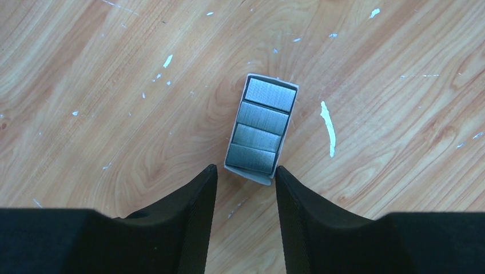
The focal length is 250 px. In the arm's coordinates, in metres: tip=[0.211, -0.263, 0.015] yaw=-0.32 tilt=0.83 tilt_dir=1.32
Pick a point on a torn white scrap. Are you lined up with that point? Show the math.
Torn white scrap: at (325, 113)
Where the gripper would land if it went straight down: (245, 170)
Offset right in the picture: about 0.047 m
Offset up in the picture: about 0.035 m
Picture right, in the arm's axes = (cos(yaw), sin(yaw)) = (cos(-0.32), sin(-0.32)) = (0.949, -0.315)
Picture up, in the arm's axes = (-sin(yaw), cos(yaw)) = (0.315, 0.949)
Move = offset right * picture right + offset up * picture up = 0.047 * (0.949, -0.315) + 0.035 * (0.315, 0.949) = (0.056, 0.018) m
New position = tip + move = (0.211, -0.263) + (0.056, 0.018) = (0.267, -0.245) m
Length of the move = sqrt(0.056^2 + 0.018^2) = 0.059 m
Lined up (within 0.02 m)? 0.059 >= 0.02, so no
